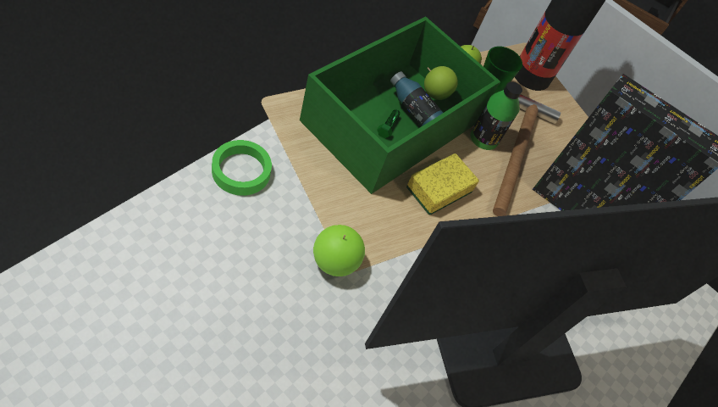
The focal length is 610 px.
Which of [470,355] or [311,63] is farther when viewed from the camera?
[311,63]

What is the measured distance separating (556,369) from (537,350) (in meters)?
0.076

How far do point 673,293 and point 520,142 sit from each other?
40.8 cm

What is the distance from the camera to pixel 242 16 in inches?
86.84

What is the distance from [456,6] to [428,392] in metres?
1.953

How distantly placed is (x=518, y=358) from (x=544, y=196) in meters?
0.353

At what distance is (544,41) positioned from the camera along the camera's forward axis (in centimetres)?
122.6

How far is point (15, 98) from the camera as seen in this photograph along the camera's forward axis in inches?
71.39

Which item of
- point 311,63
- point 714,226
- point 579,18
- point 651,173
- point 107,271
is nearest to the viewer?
point 714,226

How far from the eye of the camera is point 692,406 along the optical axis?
172.8cm

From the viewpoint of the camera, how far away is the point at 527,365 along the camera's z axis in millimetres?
951

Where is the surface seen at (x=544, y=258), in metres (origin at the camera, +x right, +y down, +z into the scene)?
(0.204, 0.060, 0.671)

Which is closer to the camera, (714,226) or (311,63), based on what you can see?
(714,226)

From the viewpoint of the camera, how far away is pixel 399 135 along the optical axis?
1165 mm

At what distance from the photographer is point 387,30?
7.649ft

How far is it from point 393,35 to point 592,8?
0.375 m

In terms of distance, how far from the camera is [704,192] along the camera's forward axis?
1436 millimetres

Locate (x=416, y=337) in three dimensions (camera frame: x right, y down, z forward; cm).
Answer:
(7.6, 17.9, 81.7)

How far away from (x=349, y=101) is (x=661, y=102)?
545mm

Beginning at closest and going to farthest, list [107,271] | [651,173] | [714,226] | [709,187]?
[714,226], [107,271], [651,173], [709,187]

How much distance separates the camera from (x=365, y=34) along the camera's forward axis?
2292 mm

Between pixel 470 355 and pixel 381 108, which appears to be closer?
pixel 470 355

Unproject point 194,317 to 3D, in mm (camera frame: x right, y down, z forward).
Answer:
(-241, 166, 893)
